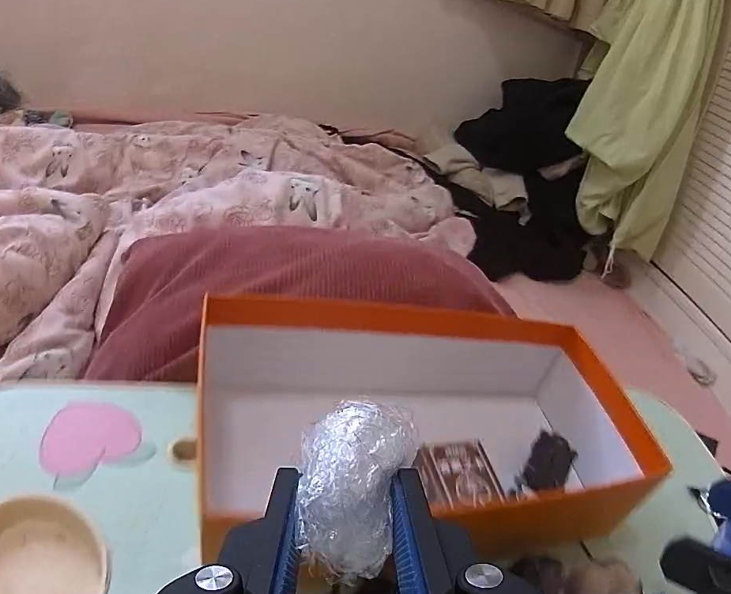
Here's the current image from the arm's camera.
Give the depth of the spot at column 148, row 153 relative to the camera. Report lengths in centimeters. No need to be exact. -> 83 cm, roughly.
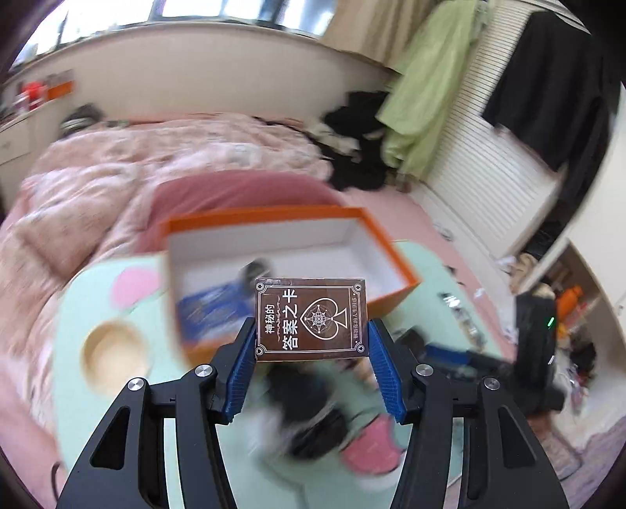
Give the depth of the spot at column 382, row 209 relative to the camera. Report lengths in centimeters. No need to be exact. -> 91 cm, roughly.
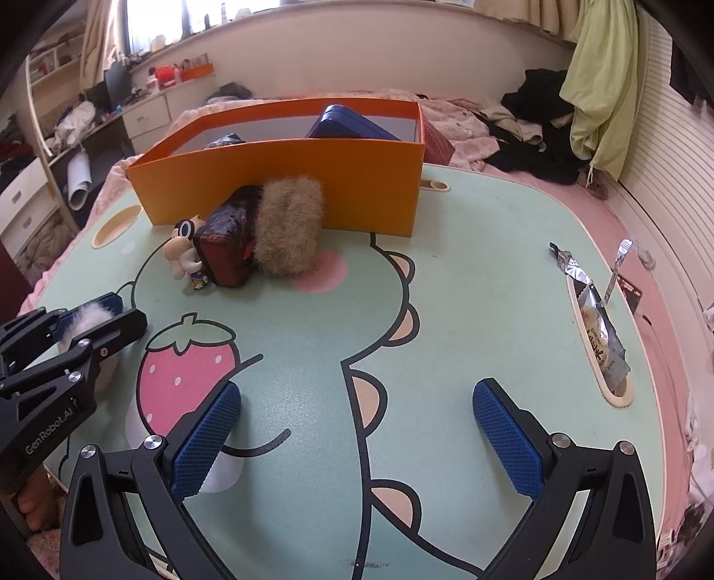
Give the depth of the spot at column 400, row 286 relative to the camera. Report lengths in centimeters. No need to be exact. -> 15 cm, roughly.
